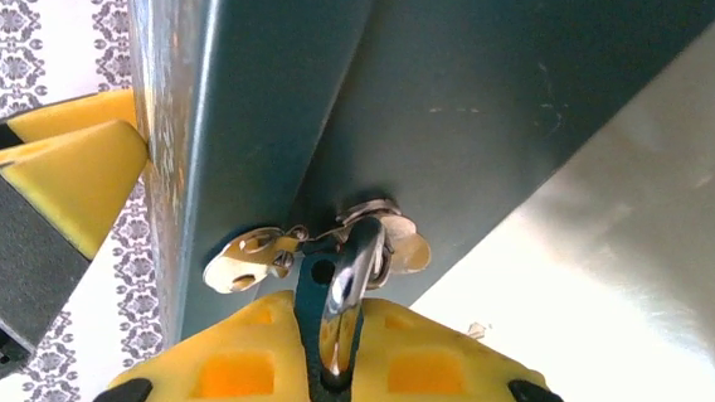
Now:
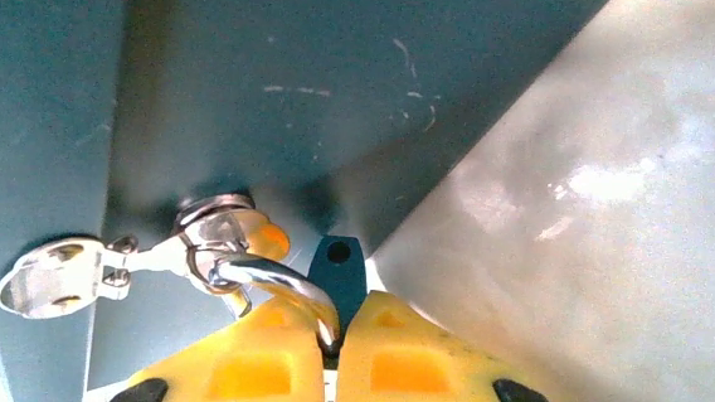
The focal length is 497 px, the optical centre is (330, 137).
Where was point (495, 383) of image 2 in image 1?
on the gripper
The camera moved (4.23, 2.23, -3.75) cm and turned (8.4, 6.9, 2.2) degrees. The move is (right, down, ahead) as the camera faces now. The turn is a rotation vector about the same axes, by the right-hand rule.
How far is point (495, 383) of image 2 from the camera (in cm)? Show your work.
Same point in image 1: it moves with the camera, so can't triangulate
Depth by eye ≈ 6.2 cm
